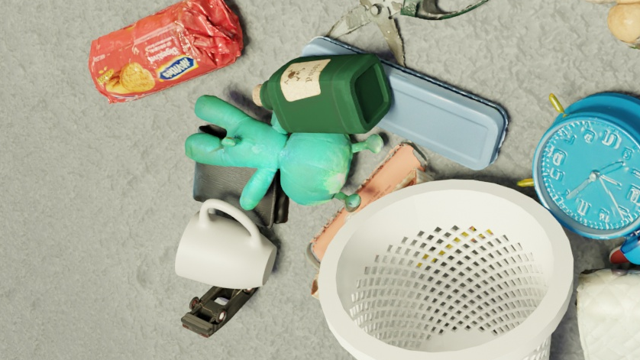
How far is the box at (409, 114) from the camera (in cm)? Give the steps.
Edges: (301, 55), (505, 137)
True size: about 20.6 cm
Apparent size = sqrt((505 - 301)^2 + (137 - 55)^2) = 220 px
Focal length: about 700 px
Depth = focal length * true size / apparent size = 700 * 20.6 / 220 = 65.5 cm
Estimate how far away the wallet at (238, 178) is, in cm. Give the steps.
Edges: (194, 164), (289, 202)
True size: about 10.9 cm
Apparent size = sqrt((289 - 194)^2 + (202 - 164)^2) = 102 px
Depth = focal length * true size / apparent size = 700 * 10.9 / 102 = 74.8 cm
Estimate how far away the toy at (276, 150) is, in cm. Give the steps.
Edges: (195, 105), (381, 149)
True size: about 18.7 cm
Apparent size = sqrt((381 - 195)^2 + (149 - 105)^2) = 191 px
Depth = focal length * true size / apparent size = 700 * 18.7 / 191 = 68.5 cm
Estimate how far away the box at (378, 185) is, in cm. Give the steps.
Edges: (427, 162), (312, 282)
True size: about 16.4 cm
Apparent size = sqrt((427 - 312)^2 + (282 - 162)^2) = 166 px
Depth = focal length * true size / apparent size = 700 * 16.4 / 166 = 69.2 cm
